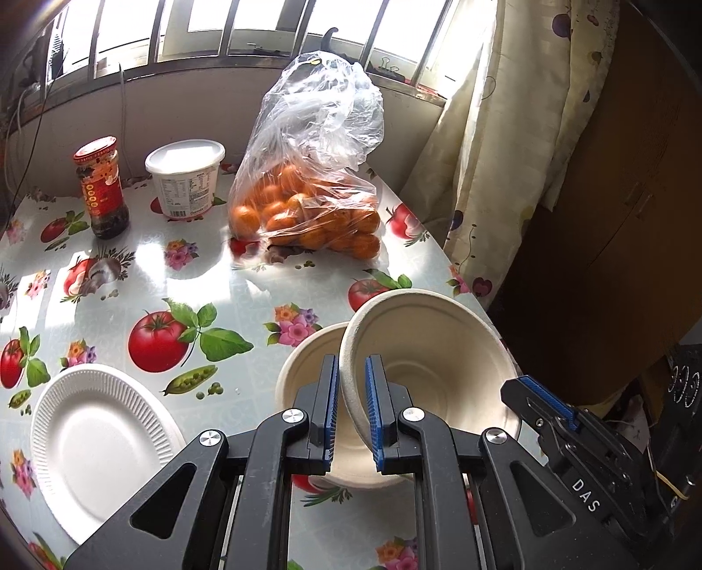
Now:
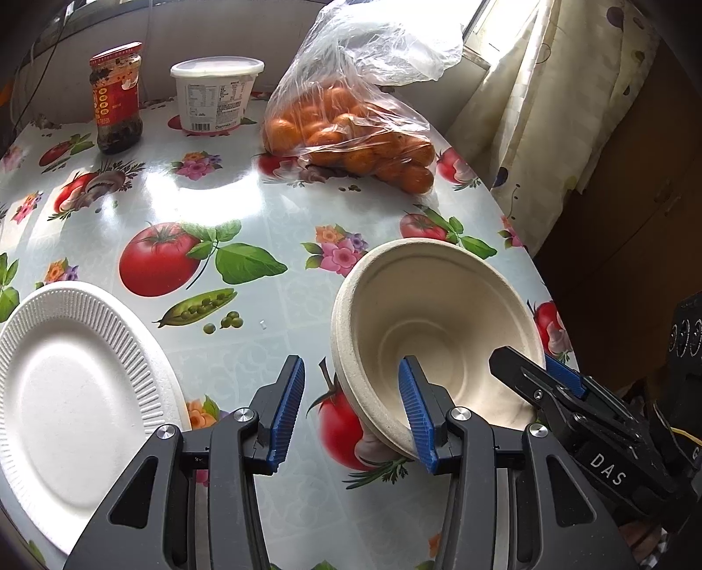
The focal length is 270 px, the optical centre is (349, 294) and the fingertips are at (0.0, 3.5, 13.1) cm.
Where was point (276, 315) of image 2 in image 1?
[246, 383]
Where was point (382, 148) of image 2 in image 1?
[329, 225]
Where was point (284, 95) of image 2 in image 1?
[242, 185]
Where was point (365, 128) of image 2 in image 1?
[312, 210]
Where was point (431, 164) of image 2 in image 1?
[377, 230]
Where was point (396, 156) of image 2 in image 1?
[344, 229]
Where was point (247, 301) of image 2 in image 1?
[225, 374]
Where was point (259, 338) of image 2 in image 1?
[235, 401]
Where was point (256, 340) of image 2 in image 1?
[233, 403]
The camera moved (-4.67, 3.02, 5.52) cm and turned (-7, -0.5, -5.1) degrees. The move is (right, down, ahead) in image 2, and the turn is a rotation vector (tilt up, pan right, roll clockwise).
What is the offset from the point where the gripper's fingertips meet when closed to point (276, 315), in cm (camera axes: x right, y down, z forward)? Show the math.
Match in image 1: (246, 383)
Lens distortion: too large to triangulate
Depth by eye ≈ 17.1 cm
Right of the camera = (x - centre x) × depth / focal length = (276 - 349) × 17.1 / 270 = -4.6 cm
Down from the camera = (y - centre y) × depth / focal length = (315 - 294) × 17.1 / 270 = 1.3 cm
Offset = (right, down, depth) - fingertips = (-4.6, 1.3, 17.1) - (0.0, 3.5, 13.1) = (-4.6, -2.2, 4.0) cm
Between the fingers? no
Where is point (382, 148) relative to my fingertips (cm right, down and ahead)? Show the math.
Match in image 1: (329, 225)
Lens distortion: too large to triangulate
Depth by eye ≈ 25.4 cm
Right of the camera ≈ 3.5 cm
Down from the camera ≈ -15.5 cm
Offset = (right, down, depth) - fingertips = (3.5, -15.5, 25.4) - (0.0, 3.5, 13.1) = (3.5, -19.0, 12.3) cm
Between the fingers? no
